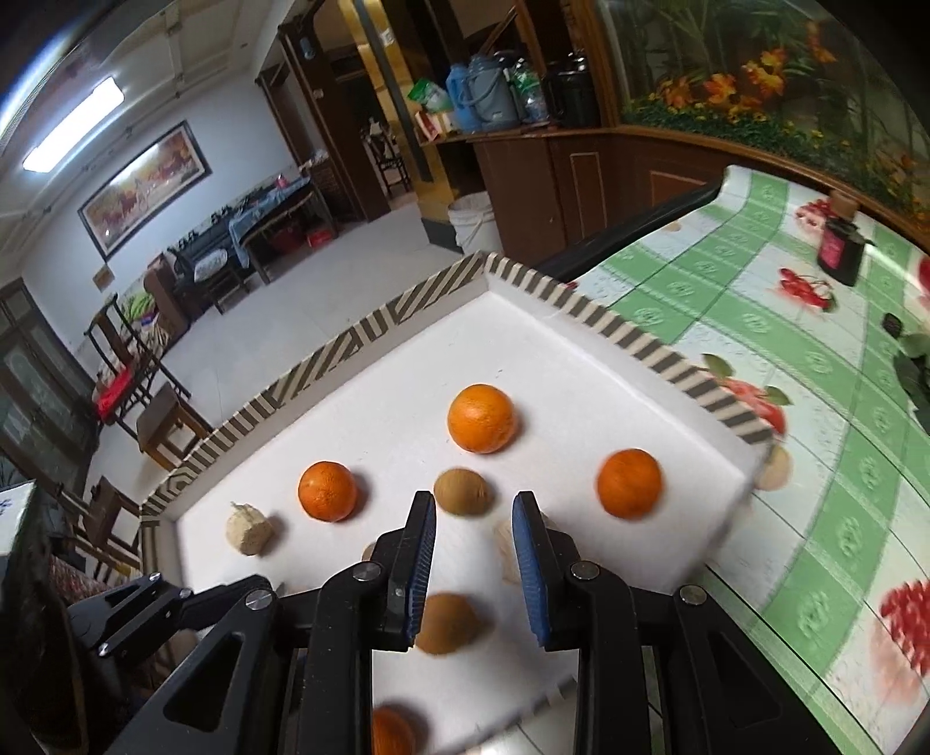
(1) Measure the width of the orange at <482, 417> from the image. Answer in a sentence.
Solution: Measured across, the orange at <482, 417> comes to 3.3 cm.
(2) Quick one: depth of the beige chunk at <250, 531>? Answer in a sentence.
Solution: Along the camera's viewing axis, the beige chunk at <250, 531> is 16.2 cm out.
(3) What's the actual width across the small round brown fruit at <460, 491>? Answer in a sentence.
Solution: The small round brown fruit at <460, 491> has a width of 2.6 cm.
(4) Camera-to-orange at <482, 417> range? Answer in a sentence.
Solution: The image puts the orange at <482, 417> at a depth of 16.5 cm.
